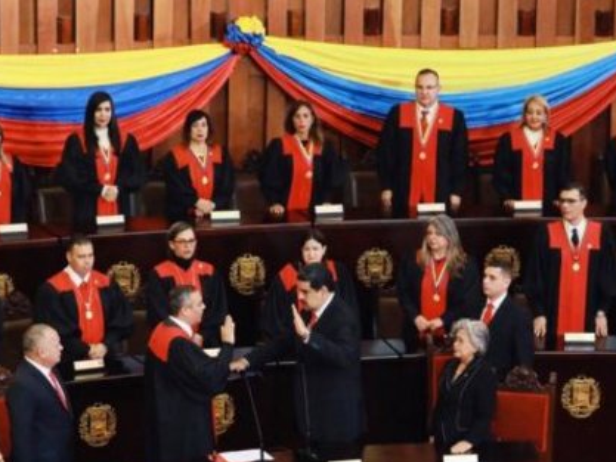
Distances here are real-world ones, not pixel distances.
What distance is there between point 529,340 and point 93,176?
3.35 meters

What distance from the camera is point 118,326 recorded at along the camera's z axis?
17.4 m

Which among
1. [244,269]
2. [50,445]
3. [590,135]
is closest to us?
[50,445]

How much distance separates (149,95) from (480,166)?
2.09 metres

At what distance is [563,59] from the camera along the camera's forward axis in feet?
72.3

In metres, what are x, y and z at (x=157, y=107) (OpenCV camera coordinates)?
(-0.89, -0.73, 21.23)

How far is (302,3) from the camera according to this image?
21.8 metres

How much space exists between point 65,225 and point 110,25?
2.47 m

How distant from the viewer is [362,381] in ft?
57.4

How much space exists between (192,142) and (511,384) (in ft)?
13.2

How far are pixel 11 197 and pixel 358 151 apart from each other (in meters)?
3.53

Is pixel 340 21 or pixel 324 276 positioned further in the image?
pixel 340 21

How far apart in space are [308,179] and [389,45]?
2223 millimetres

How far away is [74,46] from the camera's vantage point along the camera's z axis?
20.9 m

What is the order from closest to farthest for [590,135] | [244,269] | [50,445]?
[50,445], [244,269], [590,135]

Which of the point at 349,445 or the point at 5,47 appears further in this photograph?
the point at 5,47

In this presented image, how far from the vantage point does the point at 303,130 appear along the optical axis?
64.3ft

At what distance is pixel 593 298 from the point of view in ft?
61.1

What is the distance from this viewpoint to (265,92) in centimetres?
2184

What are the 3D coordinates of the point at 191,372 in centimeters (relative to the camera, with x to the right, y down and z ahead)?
(-51, 61, 1566)

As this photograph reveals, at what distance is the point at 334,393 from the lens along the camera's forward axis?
53.6 ft

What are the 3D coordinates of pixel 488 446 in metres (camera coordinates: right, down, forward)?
(0.75, 0.90, 15.15)

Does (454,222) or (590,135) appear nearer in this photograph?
(454,222)
